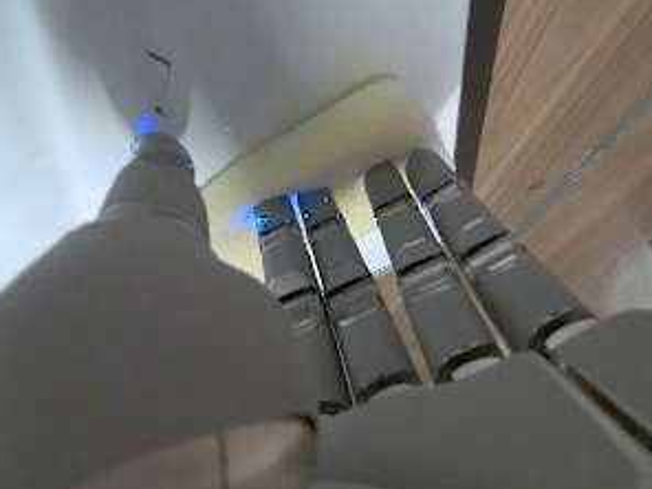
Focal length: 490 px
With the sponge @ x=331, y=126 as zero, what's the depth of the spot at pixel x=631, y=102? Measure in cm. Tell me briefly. Estimated 11.7 centimetres.
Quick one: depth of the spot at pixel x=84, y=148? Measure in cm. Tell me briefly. Roughly 14.7 centimetres from the viewpoint.
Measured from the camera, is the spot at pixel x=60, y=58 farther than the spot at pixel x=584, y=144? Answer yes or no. No.
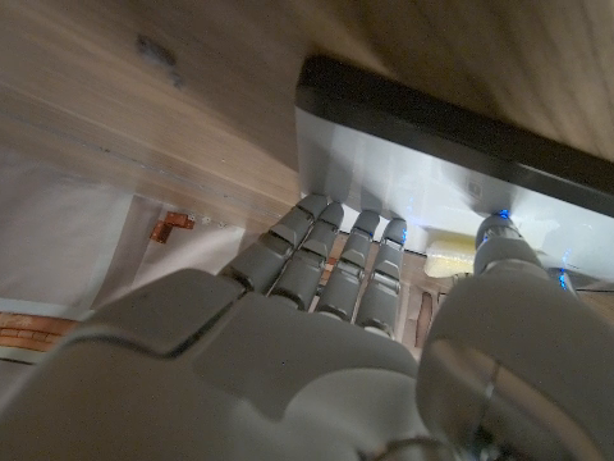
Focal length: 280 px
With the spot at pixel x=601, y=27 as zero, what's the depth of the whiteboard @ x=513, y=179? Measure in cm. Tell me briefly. Estimated 4.0 centimetres.
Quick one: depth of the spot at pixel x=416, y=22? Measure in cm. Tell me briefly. Roughly 8.6 centimetres from the viewpoint.
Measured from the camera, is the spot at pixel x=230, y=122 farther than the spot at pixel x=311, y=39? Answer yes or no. Yes.
